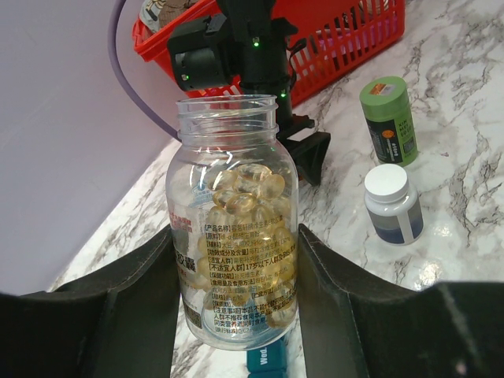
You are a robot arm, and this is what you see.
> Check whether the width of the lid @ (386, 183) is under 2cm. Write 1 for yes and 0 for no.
0
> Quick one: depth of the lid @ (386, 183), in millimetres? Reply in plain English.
Seen from the camera, the lid @ (386, 183) lies at a depth of 288mm.
